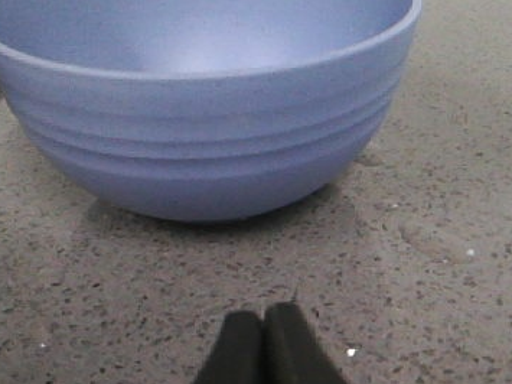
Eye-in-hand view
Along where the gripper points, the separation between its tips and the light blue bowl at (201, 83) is 8.3 centimetres.
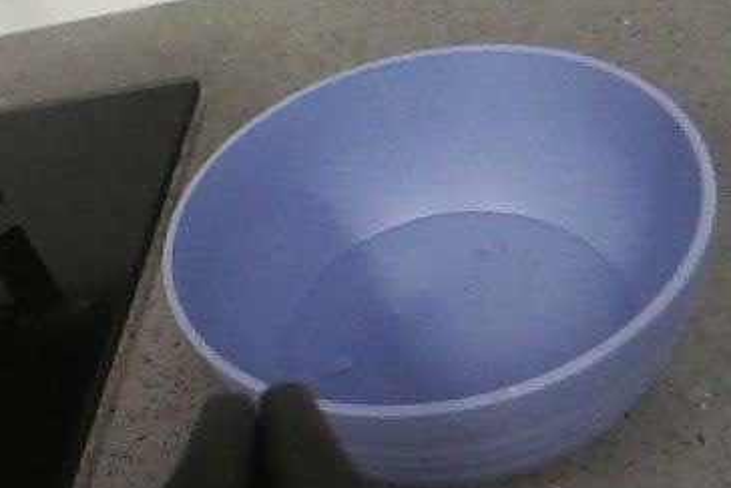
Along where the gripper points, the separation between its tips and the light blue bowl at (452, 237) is 21.5 centimetres.
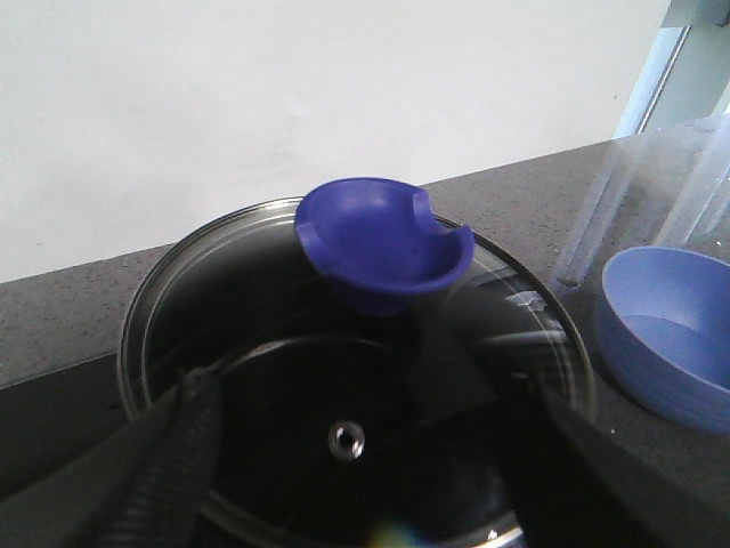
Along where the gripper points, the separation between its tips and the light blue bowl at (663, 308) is 29.3 centimetres.
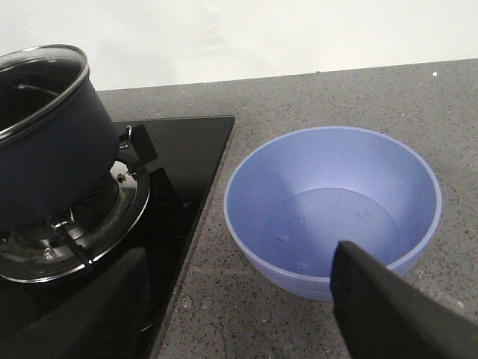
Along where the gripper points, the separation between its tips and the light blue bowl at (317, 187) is 21.3 centimetres.
